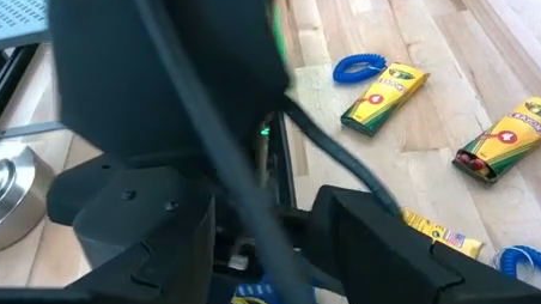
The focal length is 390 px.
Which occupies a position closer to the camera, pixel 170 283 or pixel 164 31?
pixel 170 283

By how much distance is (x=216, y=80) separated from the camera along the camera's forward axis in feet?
0.315

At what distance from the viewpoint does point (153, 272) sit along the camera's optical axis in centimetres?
6.2

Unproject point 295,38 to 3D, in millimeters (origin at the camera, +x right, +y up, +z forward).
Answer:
(31, 148, 507)

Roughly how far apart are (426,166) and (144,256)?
33.7 cm

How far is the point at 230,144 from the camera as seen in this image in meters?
0.097

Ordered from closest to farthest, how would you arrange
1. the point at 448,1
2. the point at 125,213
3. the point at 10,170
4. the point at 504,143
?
the point at 125,213 < the point at 504,143 < the point at 10,170 < the point at 448,1

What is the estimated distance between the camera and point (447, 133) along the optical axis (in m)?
0.383

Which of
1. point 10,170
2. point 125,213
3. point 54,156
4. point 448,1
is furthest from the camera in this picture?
point 448,1

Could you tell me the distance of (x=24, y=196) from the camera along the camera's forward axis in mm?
367

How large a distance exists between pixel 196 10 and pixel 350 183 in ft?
0.955

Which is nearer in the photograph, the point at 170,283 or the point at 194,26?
the point at 170,283

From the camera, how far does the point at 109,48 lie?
0.308ft

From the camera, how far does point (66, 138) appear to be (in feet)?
1.481

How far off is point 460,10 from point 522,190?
26.3 cm

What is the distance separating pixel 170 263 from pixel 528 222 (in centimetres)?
33.8

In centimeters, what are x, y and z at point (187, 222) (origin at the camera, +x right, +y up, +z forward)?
(-1.8, -1.5, 8.3)

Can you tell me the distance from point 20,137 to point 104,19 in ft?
1.520

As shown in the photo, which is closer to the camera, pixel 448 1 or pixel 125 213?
pixel 125 213

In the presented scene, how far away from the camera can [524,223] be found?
1.050ft

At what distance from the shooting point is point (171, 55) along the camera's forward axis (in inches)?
3.61

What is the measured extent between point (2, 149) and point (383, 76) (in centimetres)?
42.3

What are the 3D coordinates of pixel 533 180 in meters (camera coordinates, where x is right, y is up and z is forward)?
(0.219, -0.023, 0.342)
